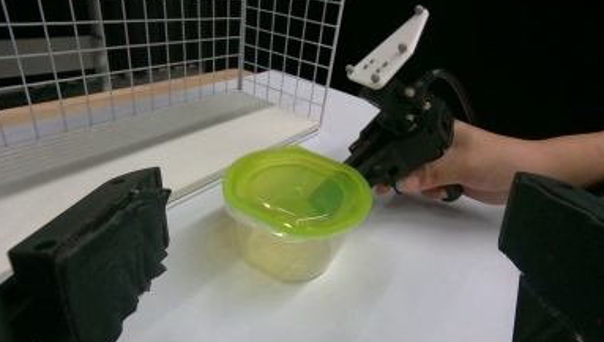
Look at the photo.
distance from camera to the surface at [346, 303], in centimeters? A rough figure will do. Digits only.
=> 24
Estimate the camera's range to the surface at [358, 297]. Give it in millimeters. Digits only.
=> 245
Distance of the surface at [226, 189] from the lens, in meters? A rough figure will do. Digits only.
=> 0.22
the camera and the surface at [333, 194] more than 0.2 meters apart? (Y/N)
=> Y.
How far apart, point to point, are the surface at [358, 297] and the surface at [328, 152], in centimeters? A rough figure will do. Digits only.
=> 22
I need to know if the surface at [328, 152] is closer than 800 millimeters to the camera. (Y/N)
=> Y.
